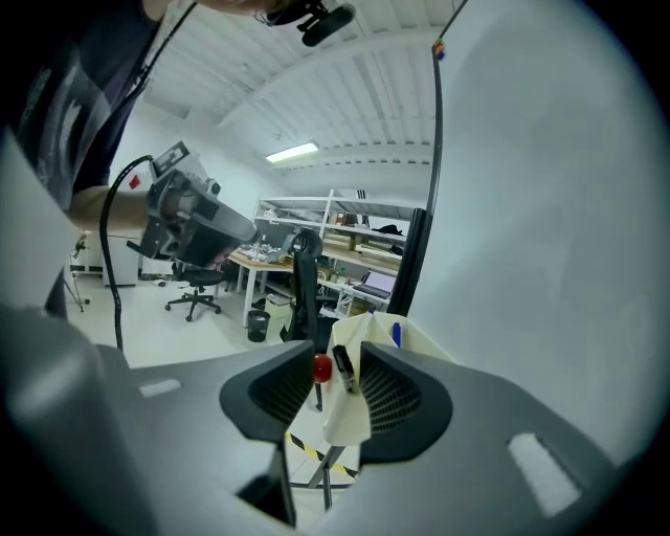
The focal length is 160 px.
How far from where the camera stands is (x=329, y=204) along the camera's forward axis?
2.203 metres

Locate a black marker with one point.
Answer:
[342,370]

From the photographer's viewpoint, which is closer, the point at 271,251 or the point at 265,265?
the point at 265,265

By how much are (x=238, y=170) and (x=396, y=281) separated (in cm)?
346.0

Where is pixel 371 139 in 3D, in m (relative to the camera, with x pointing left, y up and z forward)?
(-0.477, 1.908, 1.946)

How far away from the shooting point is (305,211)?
3.870 meters

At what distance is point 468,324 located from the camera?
12.3cm

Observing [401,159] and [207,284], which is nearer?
[207,284]

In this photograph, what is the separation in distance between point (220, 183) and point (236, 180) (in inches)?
13.02

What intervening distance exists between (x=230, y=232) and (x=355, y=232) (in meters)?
2.043

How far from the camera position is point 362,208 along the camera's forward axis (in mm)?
2314

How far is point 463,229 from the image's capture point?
0.504 ft

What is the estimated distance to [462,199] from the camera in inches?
6.22

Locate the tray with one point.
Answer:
[348, 416]

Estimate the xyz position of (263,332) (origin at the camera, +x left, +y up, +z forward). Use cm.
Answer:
(75.9, -64.5, 143.4)

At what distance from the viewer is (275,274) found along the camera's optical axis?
300.4 cm

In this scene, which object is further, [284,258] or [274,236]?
[274,236]

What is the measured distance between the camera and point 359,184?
2.717m

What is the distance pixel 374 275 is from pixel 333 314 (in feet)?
2.732
